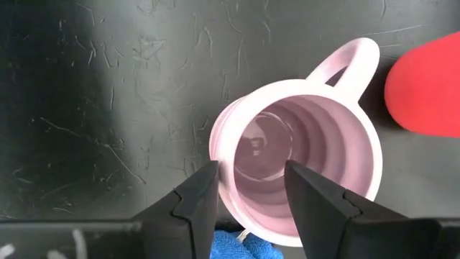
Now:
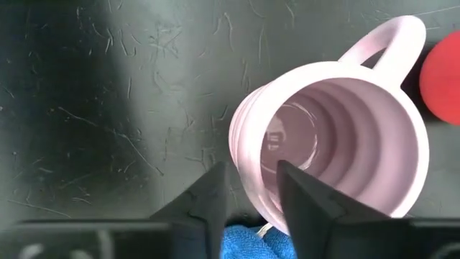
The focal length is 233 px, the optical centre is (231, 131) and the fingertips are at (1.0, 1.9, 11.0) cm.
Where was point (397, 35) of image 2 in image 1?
[355, 56]
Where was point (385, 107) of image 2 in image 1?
[348, 120]
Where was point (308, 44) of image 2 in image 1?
[284, 59]
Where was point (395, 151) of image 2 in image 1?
[357, 158]
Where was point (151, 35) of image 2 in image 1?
[134, 48]
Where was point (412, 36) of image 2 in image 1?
[368, 56]
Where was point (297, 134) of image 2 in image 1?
[274, 142]
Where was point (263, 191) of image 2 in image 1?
[238, 197]
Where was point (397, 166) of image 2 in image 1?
[359, 171]
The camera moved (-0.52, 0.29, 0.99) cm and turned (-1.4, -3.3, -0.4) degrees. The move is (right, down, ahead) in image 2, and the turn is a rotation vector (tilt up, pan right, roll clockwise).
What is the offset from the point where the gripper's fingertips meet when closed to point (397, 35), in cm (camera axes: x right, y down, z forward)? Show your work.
In image 1: (355, 56)
Lens distortion: small
Without the rotation = (355, 56) rotated by (1.4, 3.3, 0.4) degrees = (374, 48)
Shift in x = 374 - 397 = -23 px
Pixels from centre = 374 - 231 = 143 px
Depth = (focal length · move right - pixels from centre · move ahead) / shift = (233 · (-0.52) - 143 · 0.99) / (-23) = (-121.16 - 141.57) / (-23) = -262.73 / (-23) = 11.4 cm
Right of the camera = (x - centre x) · depth / focal length = (397 - 231) · 11.4 / 233 = 8.1 cm
Down from the camera = (y - centre y) · depth / focal length = (35 - 131) · 11.4 / 233 = -4.7 cm
Offset = (right, down, depth) - fingertips = (8.1, -4.7, 11.4) - (1.0, 1.9, 11.0) = (7.1, -6.6, 0.4) cm
Would closing now pinch that exact spot? no
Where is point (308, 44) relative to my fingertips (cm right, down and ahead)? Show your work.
In image 1: (284, 59)
Lens distortion: small
Without the rotation = (284, 59) rotated by (1.4, 3.3, 0.4) degrees = (299, 52)
Shift in x = 299 - 308 = -9 px, too small to triangulate
Depth ≈ 20.7 cm
Right of the camera = (x - centre x) · depth / focal length = (308 - 231) · 20.7 / 233 = 6.8 cm
Down from the camera = (y - centre y) · depth / focal length = (44 - 131) · 20.7 / 233 = -7.7 cm
Offset = (right, down, depth) - fingertips = (6.8, -7.7, 20.7) - (1.0, 1.9, 11.0) = (5.8, -9.6, 9.7) cm
Would closing now pinch that exact spot? no
